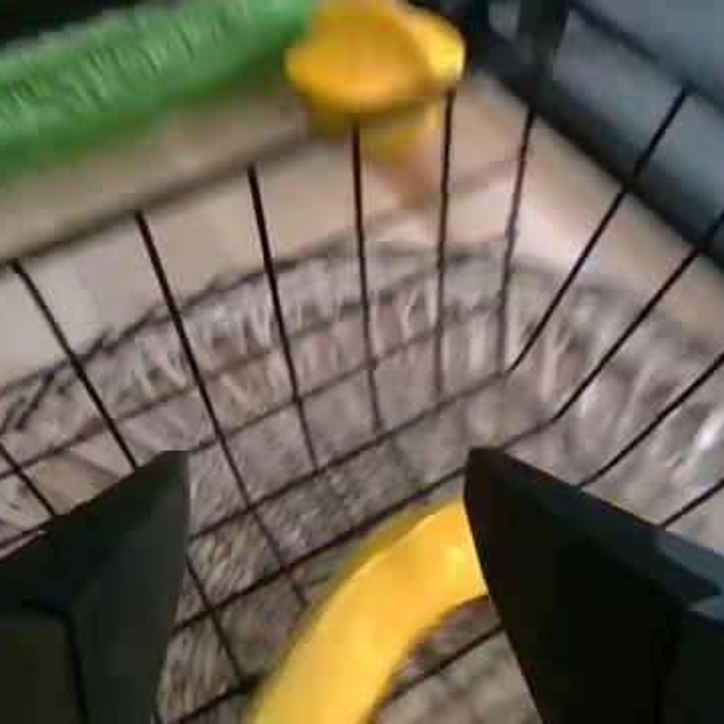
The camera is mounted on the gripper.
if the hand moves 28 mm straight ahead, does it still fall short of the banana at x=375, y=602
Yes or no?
Yes.

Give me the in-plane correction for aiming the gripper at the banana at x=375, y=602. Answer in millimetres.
15 mm right / 64 mm down.

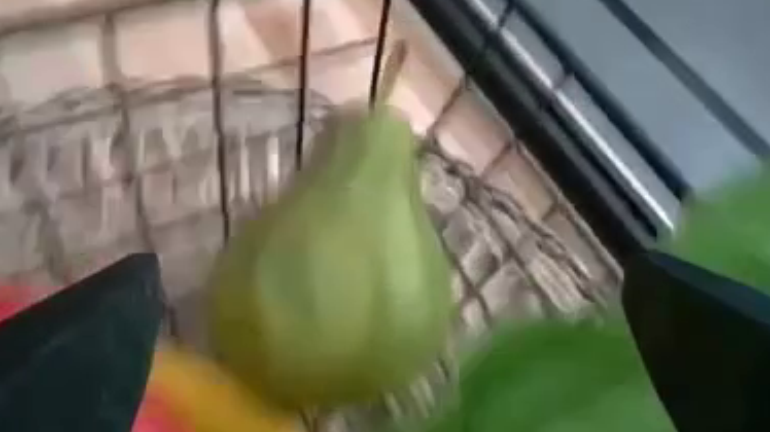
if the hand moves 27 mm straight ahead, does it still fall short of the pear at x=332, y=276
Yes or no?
Yes.

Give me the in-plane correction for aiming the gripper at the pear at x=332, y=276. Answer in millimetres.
13 mm left / 37 mm down.

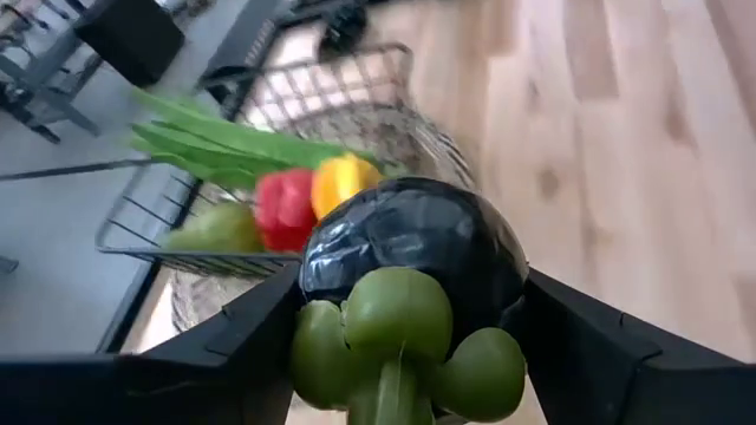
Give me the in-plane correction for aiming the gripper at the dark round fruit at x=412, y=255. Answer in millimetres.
3 mm left / 21 mm up.

